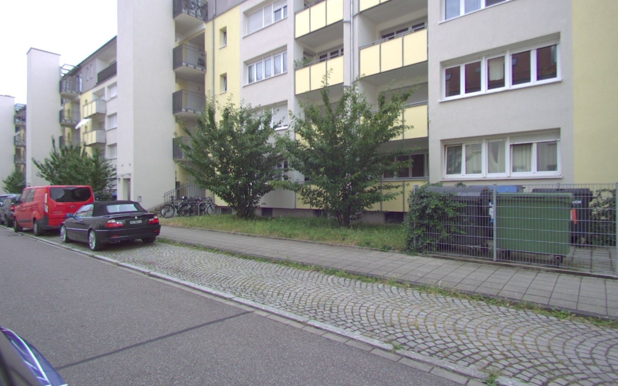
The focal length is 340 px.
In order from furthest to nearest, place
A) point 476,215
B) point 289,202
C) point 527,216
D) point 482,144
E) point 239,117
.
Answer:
point 289,202 → point 239,117 → point 482,144 → point 476,215 → point 527,216

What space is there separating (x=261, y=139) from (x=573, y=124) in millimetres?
10739

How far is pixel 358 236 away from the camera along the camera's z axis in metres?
9.22

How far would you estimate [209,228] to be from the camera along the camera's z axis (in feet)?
41.8

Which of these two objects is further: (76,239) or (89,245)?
(76,239)

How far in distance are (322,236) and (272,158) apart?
22.3 feet

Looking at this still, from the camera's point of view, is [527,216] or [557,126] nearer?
[527,216]

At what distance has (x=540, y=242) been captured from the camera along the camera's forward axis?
6.31m

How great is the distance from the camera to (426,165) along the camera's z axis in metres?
14.5

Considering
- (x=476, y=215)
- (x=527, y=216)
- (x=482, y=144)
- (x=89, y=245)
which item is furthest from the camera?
(x=482, y=144)

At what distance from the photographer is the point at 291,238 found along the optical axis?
10204 millimetres

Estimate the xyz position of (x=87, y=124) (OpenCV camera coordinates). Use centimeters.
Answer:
(-2356, -703, 3552)

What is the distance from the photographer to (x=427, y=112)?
12607 mm

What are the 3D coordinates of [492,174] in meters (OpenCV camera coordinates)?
(6.14, -0.61, 11.48)

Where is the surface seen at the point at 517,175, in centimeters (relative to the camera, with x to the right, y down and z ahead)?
(668, -56, 1103)

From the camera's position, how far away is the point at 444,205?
722 cm

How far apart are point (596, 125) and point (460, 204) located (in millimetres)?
5863

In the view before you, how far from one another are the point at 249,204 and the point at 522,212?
35.8 ft

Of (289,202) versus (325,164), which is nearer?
(325,164)

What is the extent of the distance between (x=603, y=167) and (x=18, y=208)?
2120 centimetres

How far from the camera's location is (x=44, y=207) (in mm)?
12677

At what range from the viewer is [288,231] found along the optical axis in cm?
1058

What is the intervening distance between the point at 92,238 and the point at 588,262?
11.7 m
